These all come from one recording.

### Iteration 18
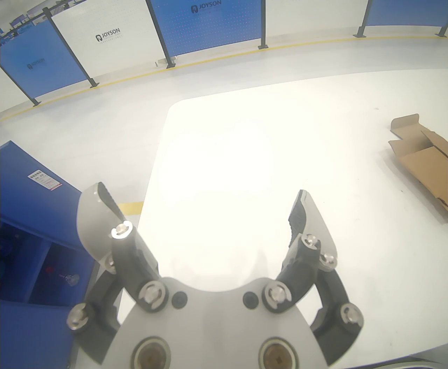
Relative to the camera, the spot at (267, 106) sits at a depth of 43.7 cm.

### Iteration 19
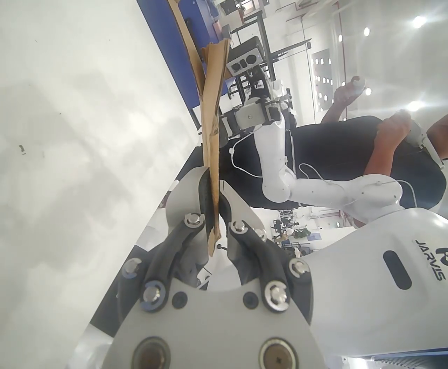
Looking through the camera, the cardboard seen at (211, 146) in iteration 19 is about 11.4 cm away.

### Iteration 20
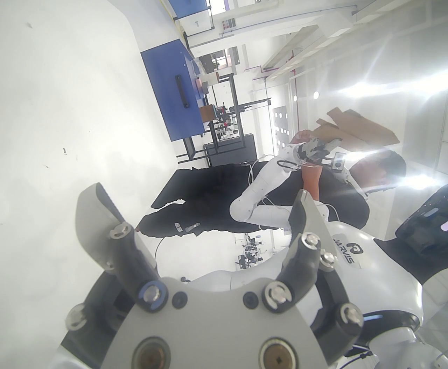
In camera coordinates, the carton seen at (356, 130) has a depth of 40.4 cm.
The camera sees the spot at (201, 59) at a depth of 611.6 cm.
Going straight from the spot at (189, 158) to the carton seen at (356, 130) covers 184.5 cm.

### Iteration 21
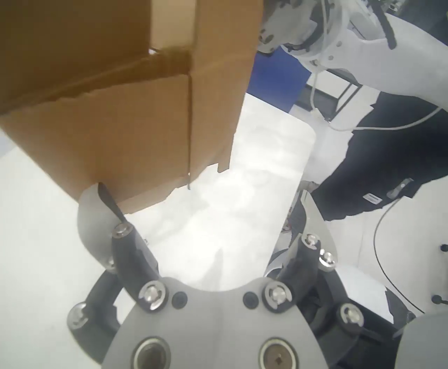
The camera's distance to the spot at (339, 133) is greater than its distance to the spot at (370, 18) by 140.6 cm.
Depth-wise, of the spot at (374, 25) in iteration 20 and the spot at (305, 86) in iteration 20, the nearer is the spot at (374, 25) in iteration 20.
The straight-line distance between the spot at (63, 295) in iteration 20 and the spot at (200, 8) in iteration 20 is 622.3 cm.

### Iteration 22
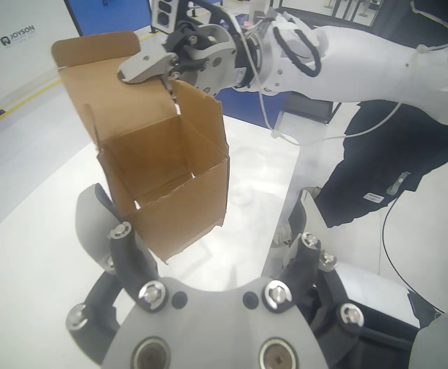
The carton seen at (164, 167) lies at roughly 19.0 cm from the camera.
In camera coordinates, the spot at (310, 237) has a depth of 8.4 cm.
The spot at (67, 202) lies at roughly 40.1 cm from the camera.
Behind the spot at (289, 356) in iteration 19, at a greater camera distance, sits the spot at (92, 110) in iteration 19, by 23.4 cm.

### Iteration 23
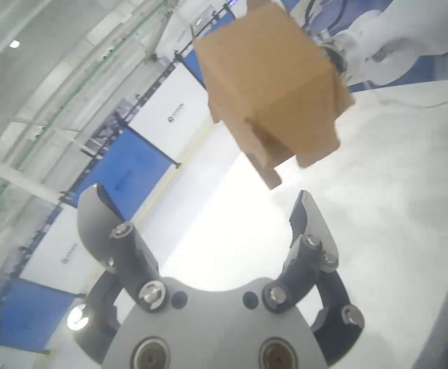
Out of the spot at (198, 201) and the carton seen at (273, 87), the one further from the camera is the spot at (198, 201).
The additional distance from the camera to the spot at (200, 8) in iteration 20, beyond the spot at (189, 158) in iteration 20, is 205.7 cm.
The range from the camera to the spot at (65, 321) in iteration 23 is 281.9 cm.
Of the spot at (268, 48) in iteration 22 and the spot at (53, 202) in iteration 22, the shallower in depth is the spot at (268, 48) in iteration 22.
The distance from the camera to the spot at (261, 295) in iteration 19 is 6.1 cm.
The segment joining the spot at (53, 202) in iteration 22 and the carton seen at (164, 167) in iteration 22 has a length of 41.6 cm.
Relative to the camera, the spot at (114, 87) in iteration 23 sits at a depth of 423.5 cm.
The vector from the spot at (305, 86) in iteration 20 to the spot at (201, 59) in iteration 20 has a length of 404.3 cm.
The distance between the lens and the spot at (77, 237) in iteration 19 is 21.9 cm.
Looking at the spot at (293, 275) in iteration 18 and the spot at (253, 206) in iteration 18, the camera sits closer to the spot at (293, 275) in iteration 18.
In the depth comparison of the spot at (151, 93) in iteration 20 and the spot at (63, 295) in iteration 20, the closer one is the spot at (63, 295) in iteration 20.
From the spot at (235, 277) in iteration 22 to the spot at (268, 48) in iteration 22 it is 36.7 cm.
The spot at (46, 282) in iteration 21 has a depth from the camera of 24.7 cm.
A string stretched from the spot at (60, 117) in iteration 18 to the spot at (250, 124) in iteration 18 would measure 335.9 cm.
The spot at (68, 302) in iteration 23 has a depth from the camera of 281.8 cm.
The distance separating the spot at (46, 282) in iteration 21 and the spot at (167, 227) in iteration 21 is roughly 20.9 cm.
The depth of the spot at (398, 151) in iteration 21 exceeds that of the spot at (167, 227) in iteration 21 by 13.7 cm.
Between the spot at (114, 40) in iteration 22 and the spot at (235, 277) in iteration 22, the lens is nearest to the spot at (114, 40) in iteration 22.
